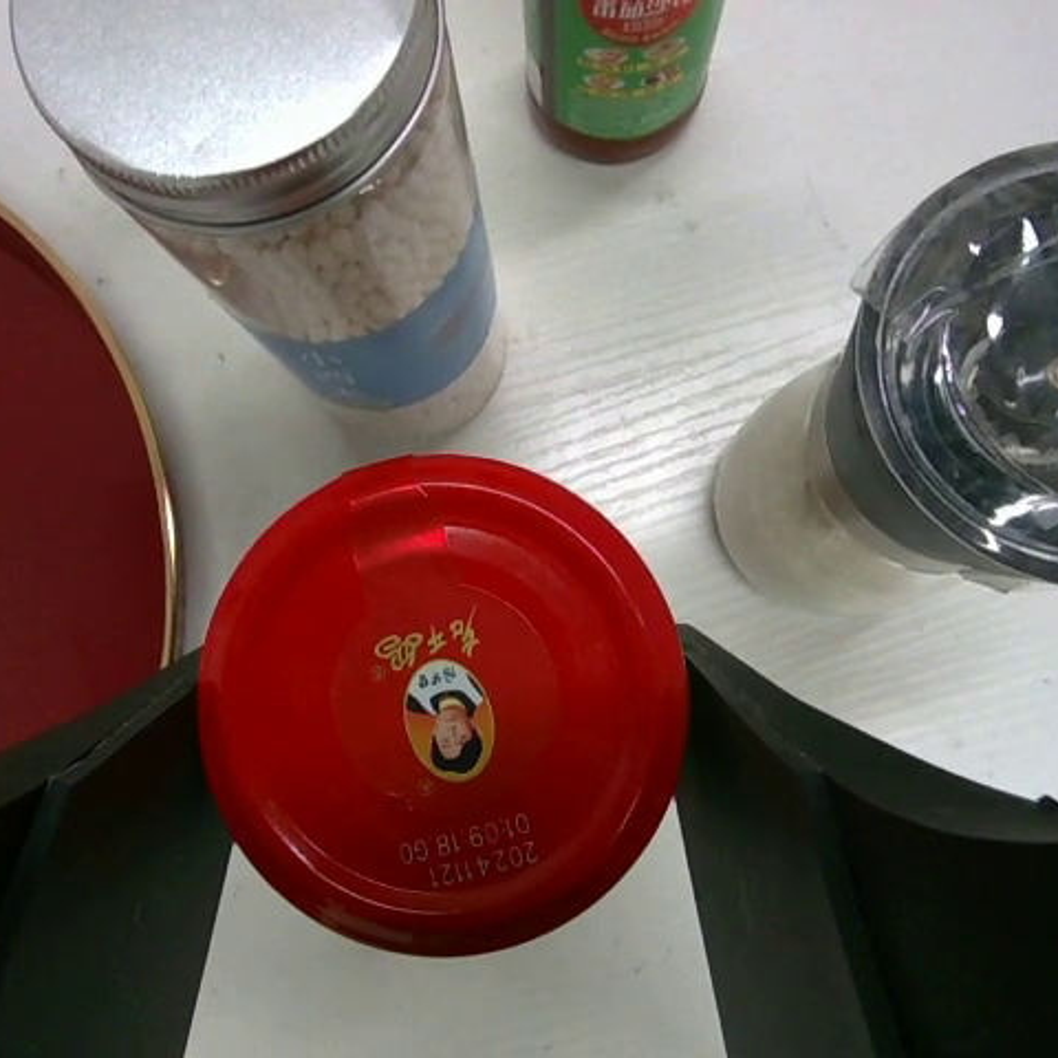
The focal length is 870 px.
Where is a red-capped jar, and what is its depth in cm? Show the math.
Position in the image: (446, 688)
Endpoints: (444, 457), (444, 953)
Apparent span = 953 - 457 = 496 px
True span ≈ 6.2 cm
Depth = focal length × true span / apparent span = 870 × 6.2 / 496 = 10.9 cm
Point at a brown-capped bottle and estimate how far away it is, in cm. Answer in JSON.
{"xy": [618, 67], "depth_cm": 21.5}
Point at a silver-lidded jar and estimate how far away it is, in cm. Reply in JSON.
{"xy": [285, 142], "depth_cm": 11.1}
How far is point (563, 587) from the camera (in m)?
0.113
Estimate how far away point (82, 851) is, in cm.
8.5
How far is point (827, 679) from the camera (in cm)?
23.9
